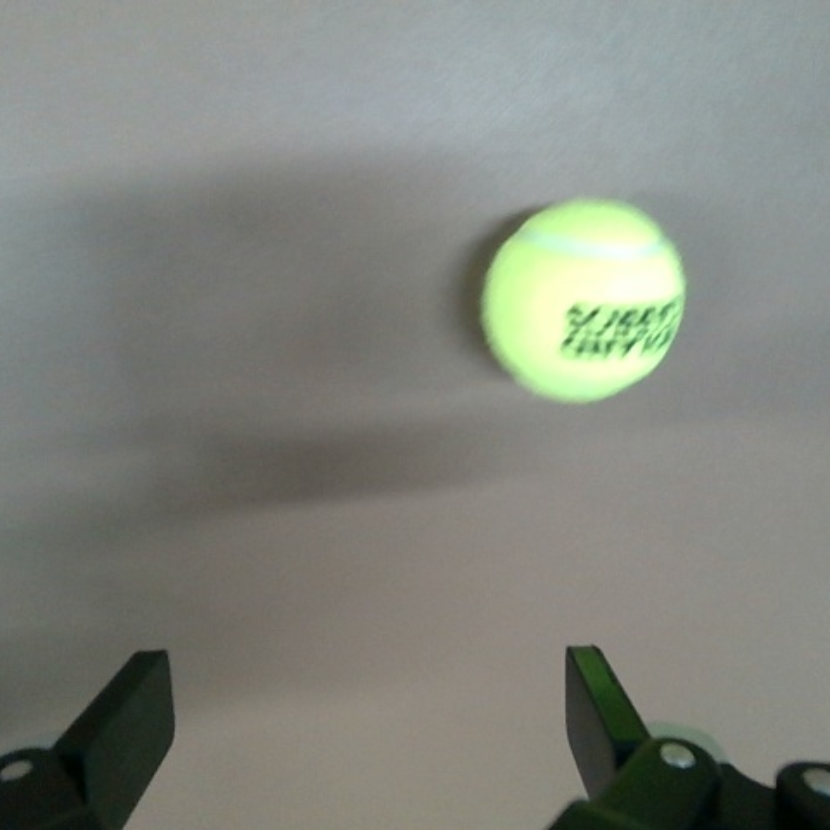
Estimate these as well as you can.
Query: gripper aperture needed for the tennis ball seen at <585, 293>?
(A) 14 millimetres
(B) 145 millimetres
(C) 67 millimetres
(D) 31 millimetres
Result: C
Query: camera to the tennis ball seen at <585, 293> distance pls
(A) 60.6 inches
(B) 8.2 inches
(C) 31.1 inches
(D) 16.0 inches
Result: B
